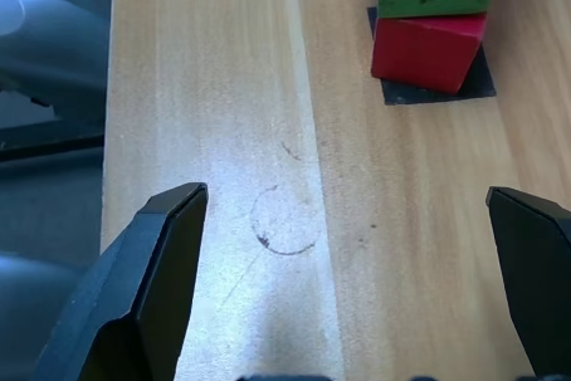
Looking at the picture, what's the actual width of the red block, in m? Return JSON.

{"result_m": 0.041}

